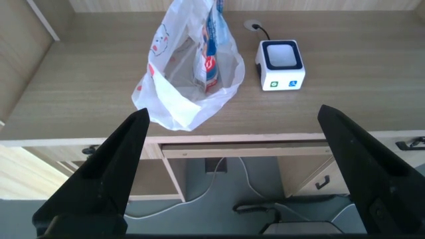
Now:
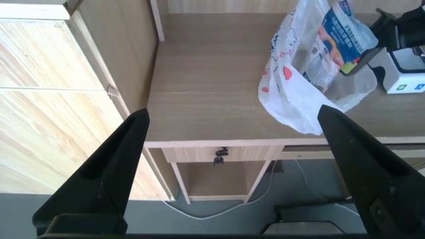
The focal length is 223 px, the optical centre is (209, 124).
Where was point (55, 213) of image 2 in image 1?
on the gripper
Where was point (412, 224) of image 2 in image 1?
on the gripper
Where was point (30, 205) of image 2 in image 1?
out of view
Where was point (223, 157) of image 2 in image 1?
hidden
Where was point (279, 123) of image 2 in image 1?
[151, 122]
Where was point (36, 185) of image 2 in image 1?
out of view
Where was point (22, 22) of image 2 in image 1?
out of view
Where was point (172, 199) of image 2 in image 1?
hidden
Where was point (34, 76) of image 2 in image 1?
out of view
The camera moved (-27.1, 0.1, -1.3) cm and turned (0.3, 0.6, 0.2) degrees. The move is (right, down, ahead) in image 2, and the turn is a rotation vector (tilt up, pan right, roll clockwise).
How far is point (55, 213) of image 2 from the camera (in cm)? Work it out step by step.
Match in image 1: it moves with the camera, so can't triangulate
Depth ≈ 6.9 cm
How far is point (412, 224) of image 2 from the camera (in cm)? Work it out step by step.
Match in image 1: it moves with the camera, so can't triangulate
Depth ≈ 6.9 cm
